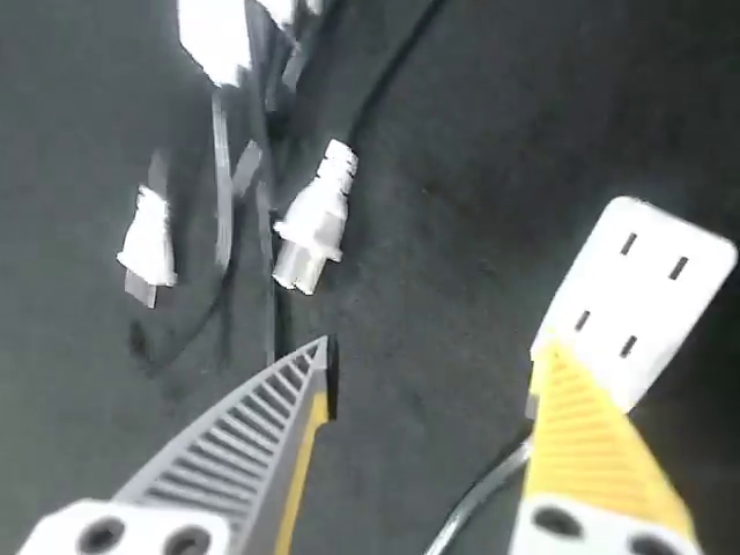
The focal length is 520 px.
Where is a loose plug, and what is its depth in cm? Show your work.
Location: (312, 231)
Opposite edges: (299, 291), (321, 159)
Size in the image = sqrt((321 - 299)^2 + (291 - 159)^2) = 134 px
Actual size: about 5.9 cm
Distance from the camera = focal length * actual size / size in the image = 520 * 5.9 / 134 = 22.9 cm
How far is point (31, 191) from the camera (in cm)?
41.6
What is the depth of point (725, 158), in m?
0.142
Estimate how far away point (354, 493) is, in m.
0.220
